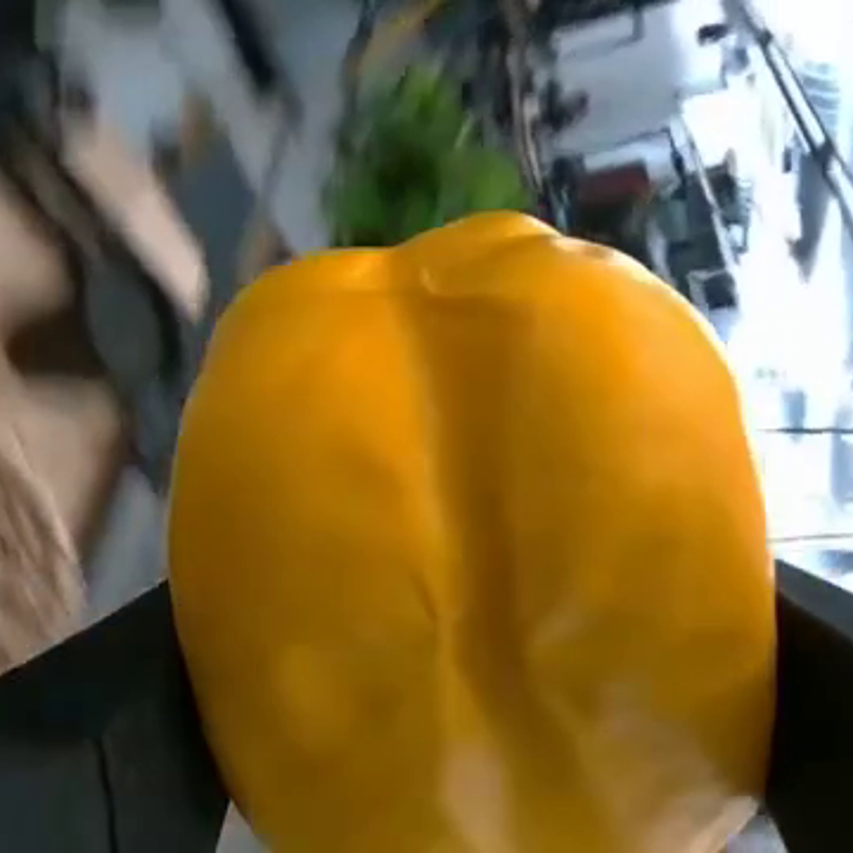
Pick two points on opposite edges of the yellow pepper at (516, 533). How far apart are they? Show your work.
Real size ≈ 5.7 cm
Endpoints: (171, 533), (764, 533)
Apparent size = 764 - 171 = 593 px
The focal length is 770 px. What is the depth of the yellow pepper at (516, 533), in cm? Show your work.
Distance = focal length × real size / apparent size = 770 × 5.7 / 593 = 7.4 cm
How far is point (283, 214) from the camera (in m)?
3.120
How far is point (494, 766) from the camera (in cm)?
7.3
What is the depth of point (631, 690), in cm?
7.2
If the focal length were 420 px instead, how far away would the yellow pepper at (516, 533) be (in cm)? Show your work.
Distance = focal length × real size / apparent size = 420 × 5.7 / 593 = 4.0 cm
